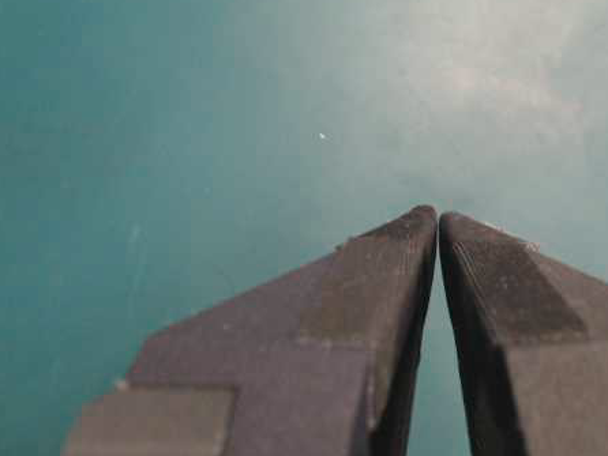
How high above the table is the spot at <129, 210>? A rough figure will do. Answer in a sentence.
It's 0 cm up.
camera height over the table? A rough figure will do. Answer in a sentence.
The camera is at 17 cm.
